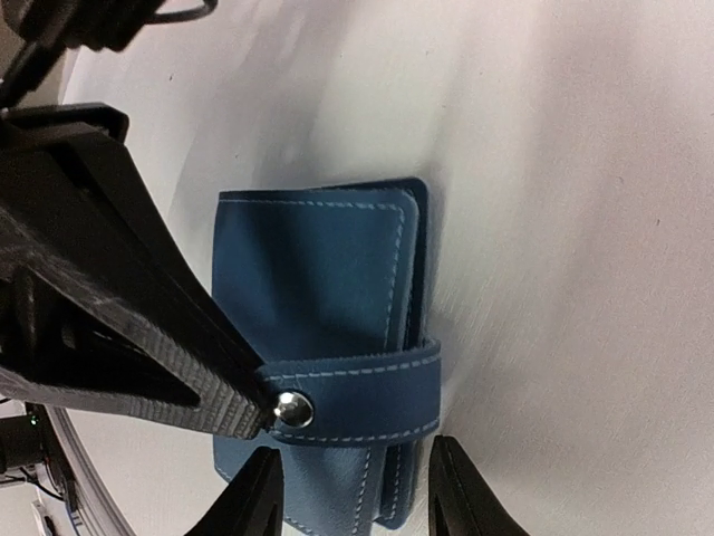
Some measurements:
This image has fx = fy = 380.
The spot at [650, 303] is how far from the camera?
=> 6.8 centimetres
Tell me how far it is between the spot at [650, 303] and the spot at [316, 333].
=> 8.4 centimetres
Tell me how far into the scene the spot at [292, 222] sits, measured from the camera.
=> 10.2 centimetres
distance from camera to the spot at [393, 63]?
=> 10.7 centimetres
Q: distance between the spot at [393, 63] and the spot at [227, 288]?
=> 8.9 centimetres
So how far is the spot at [292, 222] from the spot at [662, 453]?
=> 11.4 centimetres
